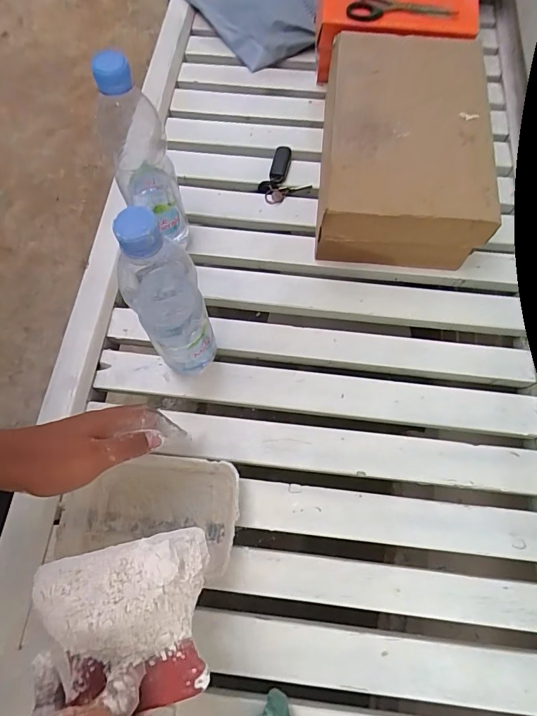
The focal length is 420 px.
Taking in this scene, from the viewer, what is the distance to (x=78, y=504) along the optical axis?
1.493ft

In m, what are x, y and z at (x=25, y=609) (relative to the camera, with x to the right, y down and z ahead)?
(-0.247, 0.255, 0.428)

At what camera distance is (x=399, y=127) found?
0.52 meters

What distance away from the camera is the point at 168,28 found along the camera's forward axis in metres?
0.74

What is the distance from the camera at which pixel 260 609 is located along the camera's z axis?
44.3cm

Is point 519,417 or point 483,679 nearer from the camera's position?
point 483,679

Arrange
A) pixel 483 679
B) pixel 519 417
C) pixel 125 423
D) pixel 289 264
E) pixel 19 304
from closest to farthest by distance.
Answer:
pixel 125 423 → pixel 483 679 → pixel 519 417 → pixel 289 264 → pixel 19 304

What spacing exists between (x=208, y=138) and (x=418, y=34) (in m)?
0.34

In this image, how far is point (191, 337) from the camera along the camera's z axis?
0.42 metres

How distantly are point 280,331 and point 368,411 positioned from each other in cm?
14.8

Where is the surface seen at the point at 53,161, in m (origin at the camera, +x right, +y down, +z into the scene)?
(-0.603, -0.551, 1.179)

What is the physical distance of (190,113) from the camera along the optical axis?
69.2cm

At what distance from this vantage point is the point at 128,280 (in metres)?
0.36

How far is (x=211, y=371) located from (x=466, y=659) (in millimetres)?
399

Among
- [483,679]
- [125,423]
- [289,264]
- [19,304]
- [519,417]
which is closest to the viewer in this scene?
[125,423]

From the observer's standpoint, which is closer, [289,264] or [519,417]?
[519,417]

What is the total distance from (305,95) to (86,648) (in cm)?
79.5

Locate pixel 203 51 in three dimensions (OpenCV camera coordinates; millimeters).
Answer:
(-116, -547, 752)

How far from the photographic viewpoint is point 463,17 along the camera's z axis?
60.0 centimetres

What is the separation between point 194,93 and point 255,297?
1.373 feet

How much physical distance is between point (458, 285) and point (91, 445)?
0.50m

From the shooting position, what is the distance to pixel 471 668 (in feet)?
1.34

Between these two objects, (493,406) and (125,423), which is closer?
(125,423)
